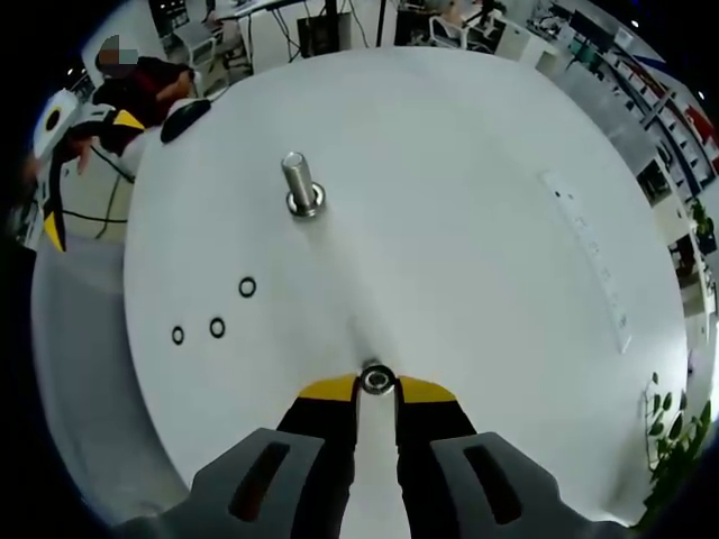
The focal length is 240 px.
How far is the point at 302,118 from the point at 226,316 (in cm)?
25.8

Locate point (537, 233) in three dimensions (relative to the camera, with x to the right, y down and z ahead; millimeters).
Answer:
(195, -49, 222)

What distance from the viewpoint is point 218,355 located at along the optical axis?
17.4cm

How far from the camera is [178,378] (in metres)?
0.163

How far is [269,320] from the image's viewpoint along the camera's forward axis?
0.609ft

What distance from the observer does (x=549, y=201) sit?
0.783ft

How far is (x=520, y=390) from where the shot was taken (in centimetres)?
17.3

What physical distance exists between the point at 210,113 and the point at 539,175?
0.532m

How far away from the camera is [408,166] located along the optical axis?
0.777ft

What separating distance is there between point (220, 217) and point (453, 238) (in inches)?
9.32

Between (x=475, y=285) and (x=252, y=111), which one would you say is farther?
(x=252, y=111)

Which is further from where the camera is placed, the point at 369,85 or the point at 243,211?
the point at 369,85

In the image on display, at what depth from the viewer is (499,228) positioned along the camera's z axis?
220 mm

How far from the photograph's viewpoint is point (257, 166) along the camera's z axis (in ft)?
0.762

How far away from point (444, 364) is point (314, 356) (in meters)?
0.106

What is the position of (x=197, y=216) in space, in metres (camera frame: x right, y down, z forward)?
(-0.192, -0.067, 0.213)

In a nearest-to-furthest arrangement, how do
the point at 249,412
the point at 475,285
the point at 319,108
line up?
1. the point at 249,412
2. the point at 475,285
3. the point at 319,108

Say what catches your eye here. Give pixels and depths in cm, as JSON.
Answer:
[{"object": "small bolt", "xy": [375, 380], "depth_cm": 11.7}]
